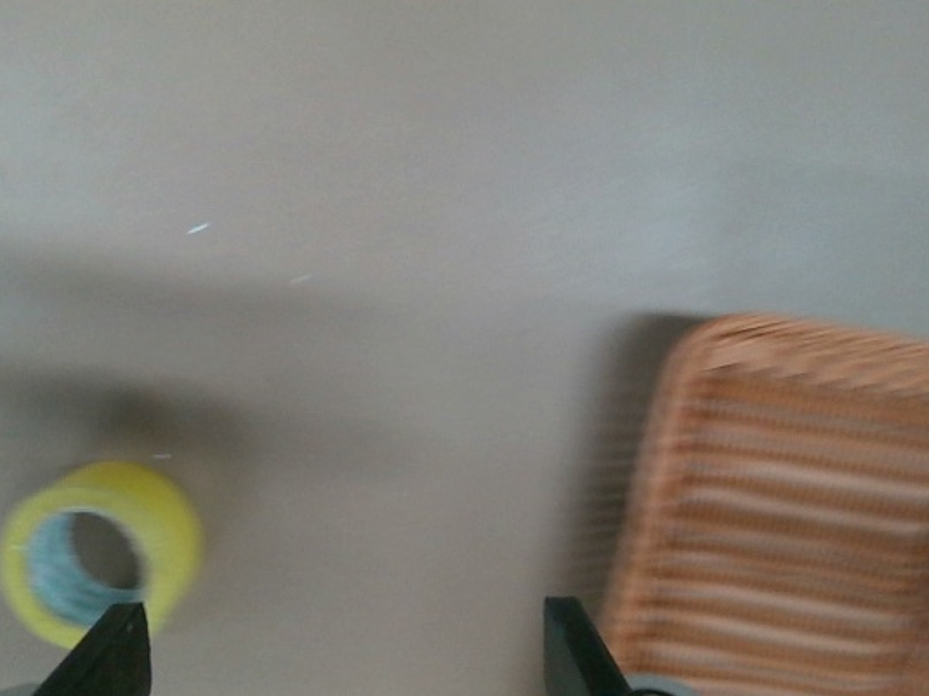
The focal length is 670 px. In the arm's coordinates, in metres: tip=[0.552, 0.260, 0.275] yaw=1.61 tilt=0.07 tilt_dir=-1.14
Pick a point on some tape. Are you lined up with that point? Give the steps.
Tape: pixel (49, 590)
Where the gripper would land: (396, 403)
Gap right in the image ≈ -0.217 m
Gap up in the image ≈ -0.113 m
Image right, in the arm's axes = (cos(yaw), sin(yaw)) = (cos(1.61), sin(1.61)) = (-0.039, 0.999)
Image up, in the arm's axes = (-sin(yaw), cos(yaw)) = (-0.999, -0.039)
Move = gap right × image right + gap up × image up = -0.217 × (-0.039, 0.999) + (-0.113) × (-0.999, -0.039) = (0.121, -0.212) m
New position = tip + move = (0.552, 0.260) + (0.121, -0.212) = (0.673, 0.048) m
Length of the move = √(0.121² + (-0.212)²) = 0.244 m
Lined up (within 0.02 m)? 0.244 ≥ 0.02, so no
